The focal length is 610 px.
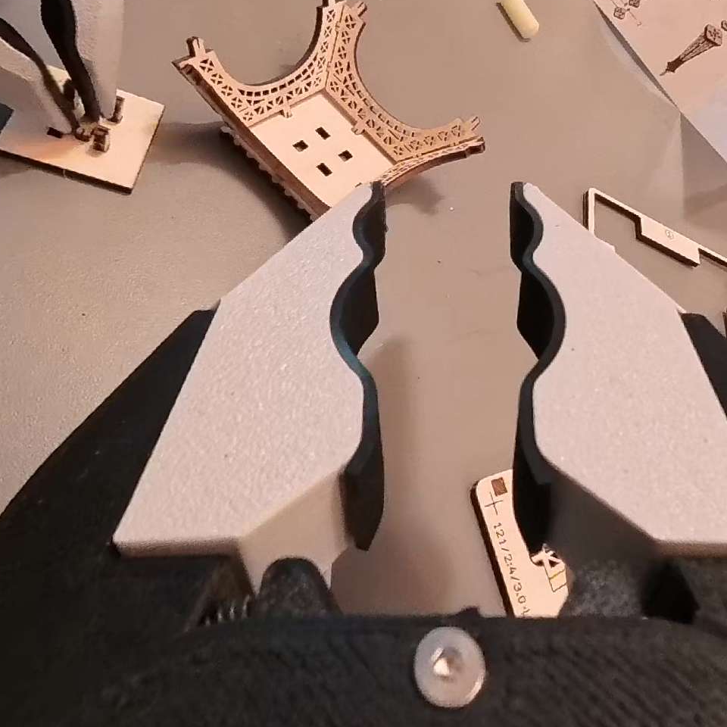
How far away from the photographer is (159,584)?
68 mm

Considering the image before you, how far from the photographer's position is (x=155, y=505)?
0.243 ft

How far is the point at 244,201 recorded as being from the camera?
0.593 feet

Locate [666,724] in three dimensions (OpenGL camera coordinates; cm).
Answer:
(2.4, -2.7, -5.0)

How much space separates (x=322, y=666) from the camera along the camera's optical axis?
57 millimetres

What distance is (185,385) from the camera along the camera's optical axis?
0.087 metres

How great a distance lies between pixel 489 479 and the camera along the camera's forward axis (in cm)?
17.5

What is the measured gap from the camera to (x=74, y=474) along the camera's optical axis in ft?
0.256

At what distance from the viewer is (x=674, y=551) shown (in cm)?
6.4

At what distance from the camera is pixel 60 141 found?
0.164m
